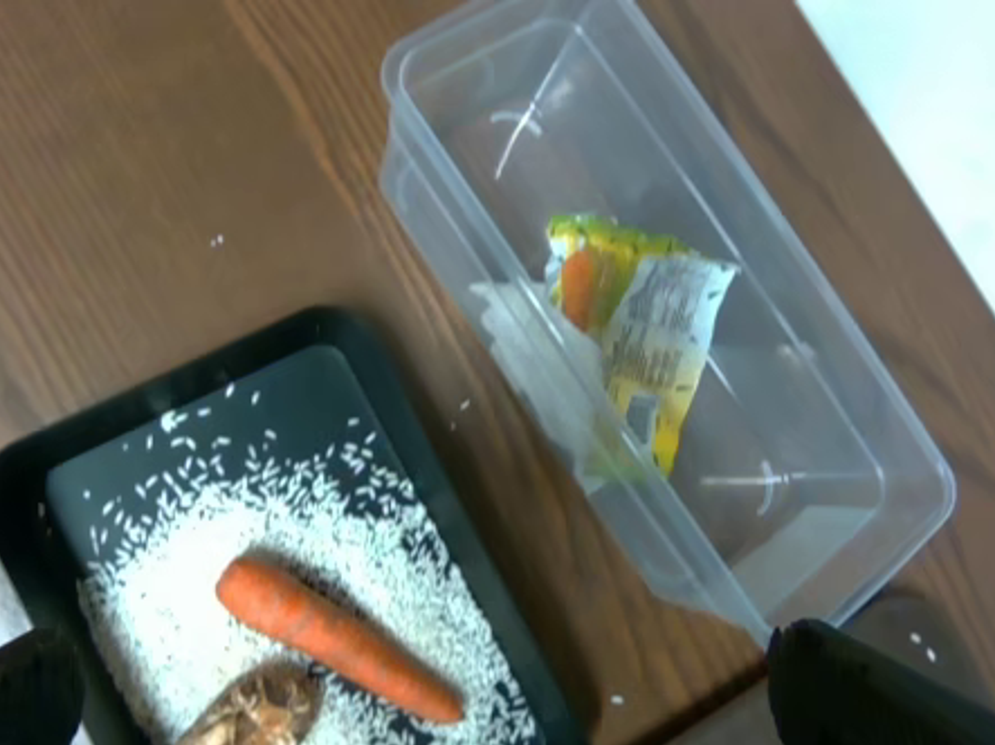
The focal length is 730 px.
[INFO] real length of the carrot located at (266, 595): 5.2 inches.
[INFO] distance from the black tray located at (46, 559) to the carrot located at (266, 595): 4.1 inches.
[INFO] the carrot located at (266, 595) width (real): 1.0 inches.
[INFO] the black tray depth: 13.2 inches.
